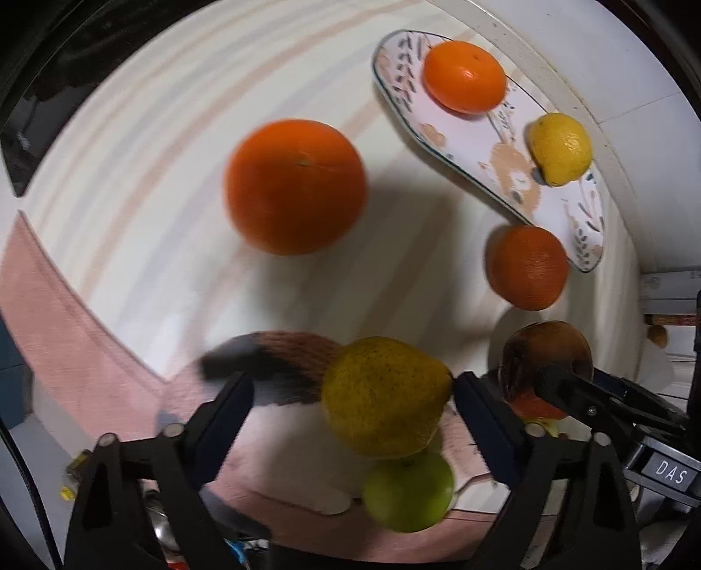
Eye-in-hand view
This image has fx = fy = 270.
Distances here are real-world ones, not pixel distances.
the point at (271, 405) ↔ the point at (200, 177) distance: 13.2 cm
Distance (the point at (278, 311), the point at (331, 286)): 3.0 cm
the point at (270, 251) camera range: 10.7 cm
